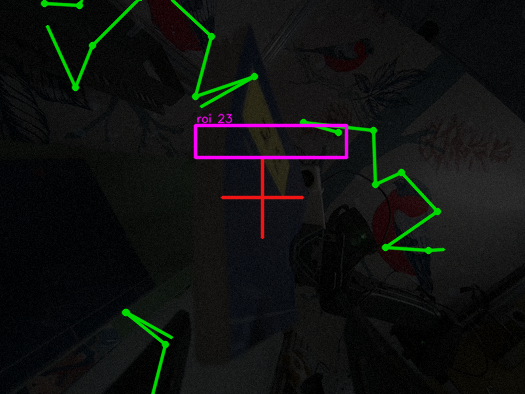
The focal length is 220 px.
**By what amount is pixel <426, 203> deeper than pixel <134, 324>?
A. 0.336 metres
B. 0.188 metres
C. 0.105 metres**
A.

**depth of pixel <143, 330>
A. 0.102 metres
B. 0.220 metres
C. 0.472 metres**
C.

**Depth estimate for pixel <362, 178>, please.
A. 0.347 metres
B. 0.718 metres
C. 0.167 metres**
B.

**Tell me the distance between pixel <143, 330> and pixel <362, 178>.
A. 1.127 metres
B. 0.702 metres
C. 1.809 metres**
B.

